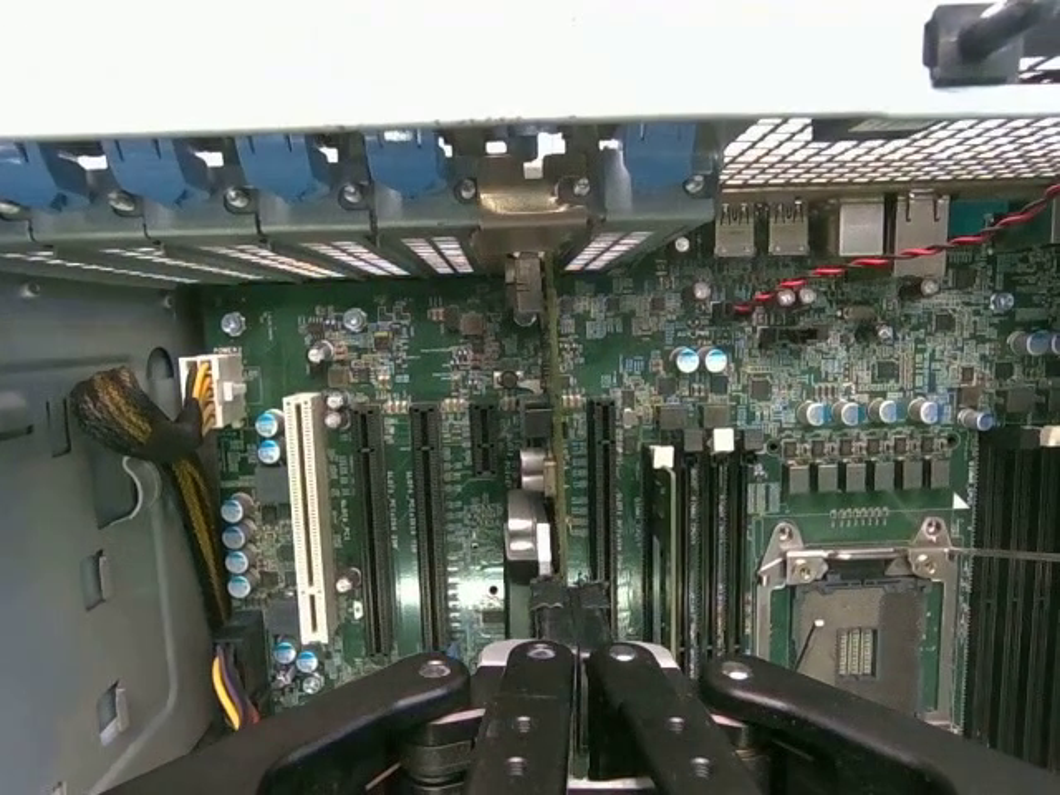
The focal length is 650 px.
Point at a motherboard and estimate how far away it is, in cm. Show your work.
Location: (746, 438)
Endpoints: (221, 479), (978, 479)
Apparent size = 978 - 221 = 757 px
Actual size ≈ 27.5 cm
Depth = focal length × actual size / apparent size = 650 × 27.5 / 757 = 23.6 cm
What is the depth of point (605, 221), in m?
0.12
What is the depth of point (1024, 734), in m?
0.25
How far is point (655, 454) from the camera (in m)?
0.21
